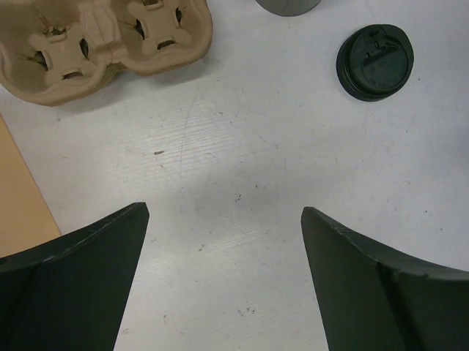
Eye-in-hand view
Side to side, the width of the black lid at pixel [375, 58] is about 0.090 m.
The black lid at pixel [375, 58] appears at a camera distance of 0.341 m.
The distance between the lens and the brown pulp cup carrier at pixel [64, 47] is 0.307 m.
